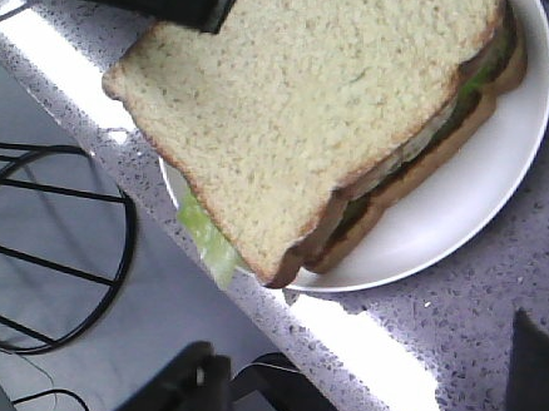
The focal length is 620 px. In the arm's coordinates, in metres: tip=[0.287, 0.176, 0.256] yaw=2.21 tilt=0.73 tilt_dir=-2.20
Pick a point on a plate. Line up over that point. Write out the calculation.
Plate: pixel (461, 197)
Going straight down, the gripper lands at: (461, 405)
Error right in the picture ≈ 0.007 m
Error up in the picture ≈ 0.082 m
Picture right, in the arm's axes = (cos(yaw), sin(yaw)) = (cos(2.21), sin(2.21)) = (-0.597, 0.803)
Picture up, in the arm's axes = (-sin(yaw), cos(yaw)) = (-0.803, -0.597)
Move = error right · picture right + error up · picture up = 0.007 · (-0.597, 0.803) + 0.082 · (-0.803, -0.597) = (-0.070, -0.043) m
Target = tip + move = (0.287, 0.176) + (-0.070, -0.043) = (0.217, 0.133) m
Length of the move = √((-0.070)² + (-0.043)²) = 0.082 m
Already lined up (within 0.02 m)? 0.082 ≥ 0.02, so no
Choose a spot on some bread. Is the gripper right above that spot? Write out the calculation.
Bread: pixel (350, 43)
Going straight down, the gripper lands at: (461, 405)
Error right in the picture ≈ -0.023 m
Error up in the picture ≈ 0.124 m
Picture right, in the arm's axes = (cos(yaw), sin(yaw)) = (cos(2.21), sin(2.21)) = (-0.597, 0.803)
Picture up, in the arm's axes = (-sin(yaw), cos(yaw)) = (-0.803, -0.597)
Move = error right · picture right + error up · picture up = -0.023 · (-0.597, 0.803) + 0.124 · (-0.803, -0.597) = (-0.086, -0.092) m
Target = tip + move = (0.287, 0.176) + (-0.086, -0.092) = (0.201, 0.084) m
Length of the move = √((-0.086)² + (-0.092)²) = 0.126 m
Lined up (within 0.02 m)? 0.126 ≥ 0.02, so no
